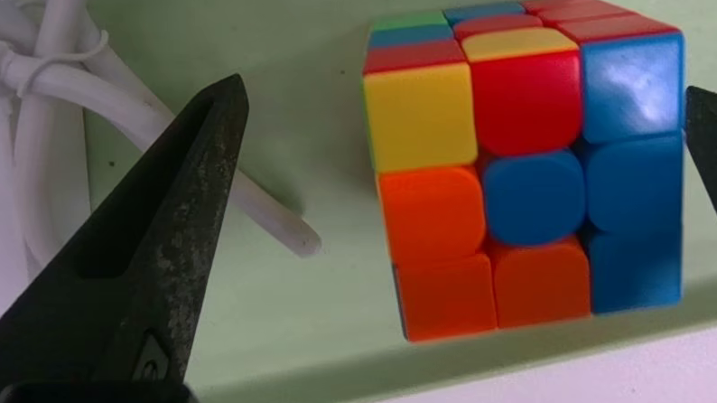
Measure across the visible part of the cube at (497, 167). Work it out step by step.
True size ≈ 5.5 cm
Opposite edges: (376, 182), (682, 145)
Apparent size = √((682 - 376)² + (182 - 145)²) = 308 px
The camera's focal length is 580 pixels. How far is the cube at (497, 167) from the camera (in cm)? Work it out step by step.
Distance from the camera = focal length × true size / apparent size = 580 × 5.5 / 308 = 10.4 cm
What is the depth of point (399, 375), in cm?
17.8
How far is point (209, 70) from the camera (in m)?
0.15
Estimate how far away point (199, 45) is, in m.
0.15
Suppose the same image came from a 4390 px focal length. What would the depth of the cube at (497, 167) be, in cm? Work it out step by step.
Distance from the camera = focal length × true size / apparent size = 4390 × 5.5 / 308 = 78.4 cm
